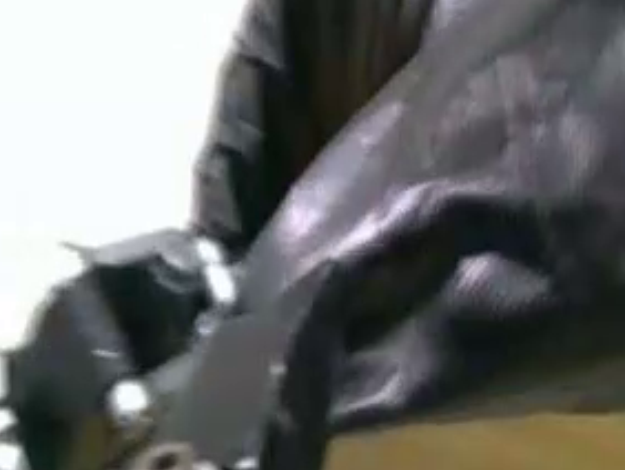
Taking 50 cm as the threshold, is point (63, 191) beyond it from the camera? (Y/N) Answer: Y
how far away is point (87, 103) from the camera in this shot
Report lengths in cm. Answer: 63.5
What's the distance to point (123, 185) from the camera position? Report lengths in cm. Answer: 64.8
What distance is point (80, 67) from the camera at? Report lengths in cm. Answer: 62.7
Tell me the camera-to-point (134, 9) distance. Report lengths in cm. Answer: 58.3
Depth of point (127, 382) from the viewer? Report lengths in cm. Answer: 18.5
